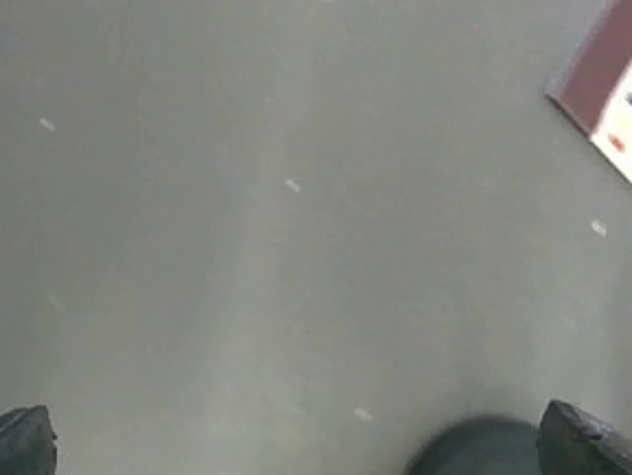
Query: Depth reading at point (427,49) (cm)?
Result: 40.5 centimeters
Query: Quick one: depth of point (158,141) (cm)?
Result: 35.1 centimeters
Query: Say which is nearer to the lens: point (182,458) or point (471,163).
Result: point (182,458)
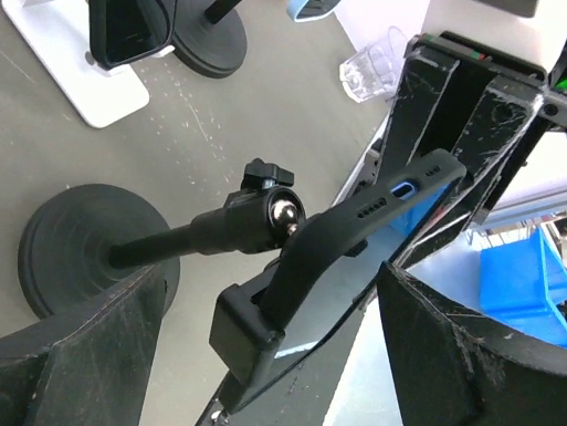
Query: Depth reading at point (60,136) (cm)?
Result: 30.2 centimeters
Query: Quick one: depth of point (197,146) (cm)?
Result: 39.8 centimeters
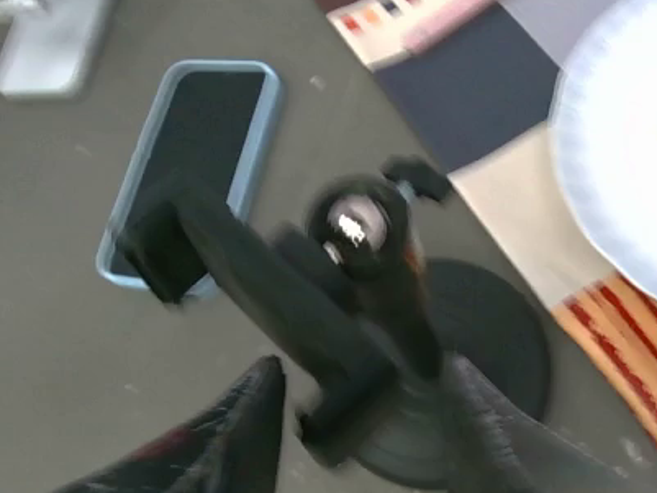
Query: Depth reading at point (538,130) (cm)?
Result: 34.6 centimeters
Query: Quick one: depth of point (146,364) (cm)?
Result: 35.7 centimeters
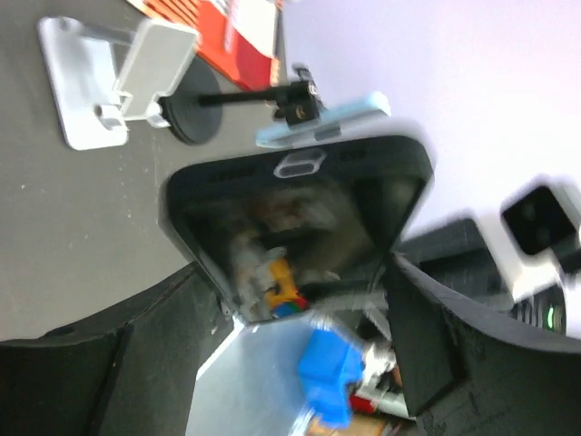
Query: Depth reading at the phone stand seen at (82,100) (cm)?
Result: 32.4 centimeters
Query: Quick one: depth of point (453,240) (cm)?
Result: 22.0 centimeters
